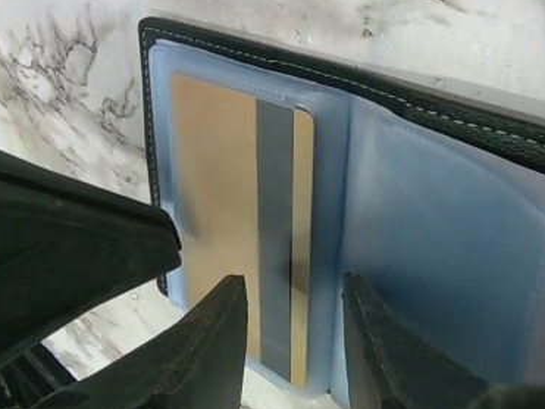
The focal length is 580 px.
### To push the card holder seen at column 539, row 280 off the farther of the photo's left and right edges, which side of it do I poke, left or right?
right

### If you faced the camera, which of your ears, left or right, would be farther from the card holder seen at column 539, row 280?
right

